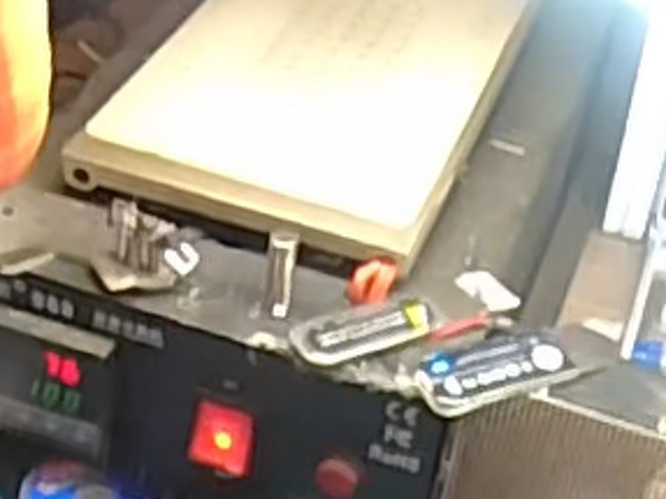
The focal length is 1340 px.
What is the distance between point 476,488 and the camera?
393mm

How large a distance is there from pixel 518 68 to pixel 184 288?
150 millimetres

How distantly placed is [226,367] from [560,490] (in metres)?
0.104

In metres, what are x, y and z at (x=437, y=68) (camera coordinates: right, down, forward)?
(0.035, -0.061, 0.452)

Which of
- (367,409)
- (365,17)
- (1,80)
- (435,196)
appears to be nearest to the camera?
(1,80)

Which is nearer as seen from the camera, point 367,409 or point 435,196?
point 367,409

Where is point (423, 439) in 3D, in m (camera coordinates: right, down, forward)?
(0.025, 0.053, 0.378)

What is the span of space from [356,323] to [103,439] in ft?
0.299

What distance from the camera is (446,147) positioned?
42.9 cm

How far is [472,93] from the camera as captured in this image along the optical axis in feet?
1.463

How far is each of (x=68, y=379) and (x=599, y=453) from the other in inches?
6.19

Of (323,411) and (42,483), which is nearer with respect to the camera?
(323,411)

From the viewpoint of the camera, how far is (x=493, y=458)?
0.391 m

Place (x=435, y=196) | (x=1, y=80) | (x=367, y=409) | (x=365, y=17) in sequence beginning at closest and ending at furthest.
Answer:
(x=1, y=80) < (x=367, y=409) < (x=435, y=196) < (x=365, y=17)

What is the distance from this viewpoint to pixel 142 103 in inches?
16.88

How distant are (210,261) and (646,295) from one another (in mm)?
204

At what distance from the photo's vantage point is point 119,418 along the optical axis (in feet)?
1.331

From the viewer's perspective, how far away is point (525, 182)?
0.445 metres

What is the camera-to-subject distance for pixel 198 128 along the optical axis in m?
0.425

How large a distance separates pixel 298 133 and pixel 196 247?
5.4 centimetres

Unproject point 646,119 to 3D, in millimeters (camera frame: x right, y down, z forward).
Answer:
(132, -55, 562)

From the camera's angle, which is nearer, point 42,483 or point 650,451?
point 650,451

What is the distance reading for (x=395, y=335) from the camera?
0.376 meters
